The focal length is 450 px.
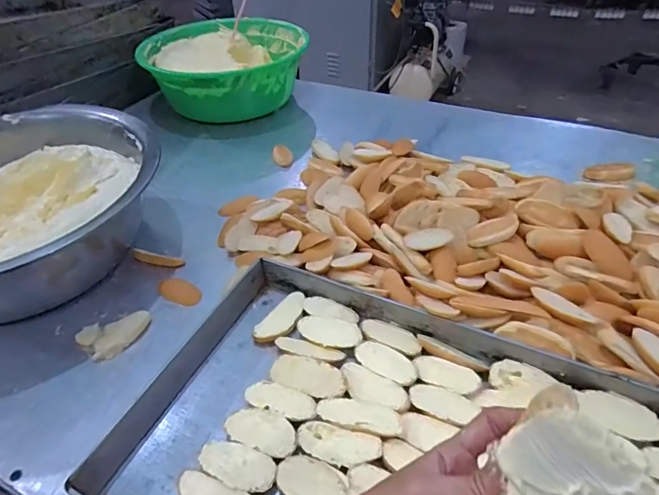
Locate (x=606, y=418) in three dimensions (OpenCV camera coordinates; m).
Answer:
(0.303, 0.187, 0.507)

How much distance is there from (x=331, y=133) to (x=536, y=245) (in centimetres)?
52.5

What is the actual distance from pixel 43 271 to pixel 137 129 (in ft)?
0.974

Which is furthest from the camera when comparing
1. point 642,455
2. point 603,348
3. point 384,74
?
point 384,74

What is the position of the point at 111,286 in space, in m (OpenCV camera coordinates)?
(-0.334, 0.059, 0.687)

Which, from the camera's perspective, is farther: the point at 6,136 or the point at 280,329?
the point at 6,136

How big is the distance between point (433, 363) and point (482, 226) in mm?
256

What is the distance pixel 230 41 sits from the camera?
3.773 feet

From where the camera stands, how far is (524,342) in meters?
0.556

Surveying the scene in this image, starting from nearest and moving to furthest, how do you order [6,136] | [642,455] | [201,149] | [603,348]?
[642,455]
[603,348]
[6,136]
[201,149]

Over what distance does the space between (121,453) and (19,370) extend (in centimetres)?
21.9

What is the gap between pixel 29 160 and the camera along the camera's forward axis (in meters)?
0.793

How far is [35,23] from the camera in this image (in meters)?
0.877

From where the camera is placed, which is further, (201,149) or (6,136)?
(201,149)

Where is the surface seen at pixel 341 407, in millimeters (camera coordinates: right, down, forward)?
(14, 185, 527)

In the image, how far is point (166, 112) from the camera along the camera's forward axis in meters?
1.076

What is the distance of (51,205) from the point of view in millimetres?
676

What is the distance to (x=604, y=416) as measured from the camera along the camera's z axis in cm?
50.9

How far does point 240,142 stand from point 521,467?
90.5cm

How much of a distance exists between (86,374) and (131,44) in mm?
846

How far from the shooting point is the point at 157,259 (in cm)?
70.8

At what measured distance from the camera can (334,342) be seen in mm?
597

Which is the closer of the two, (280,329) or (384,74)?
(280,329)
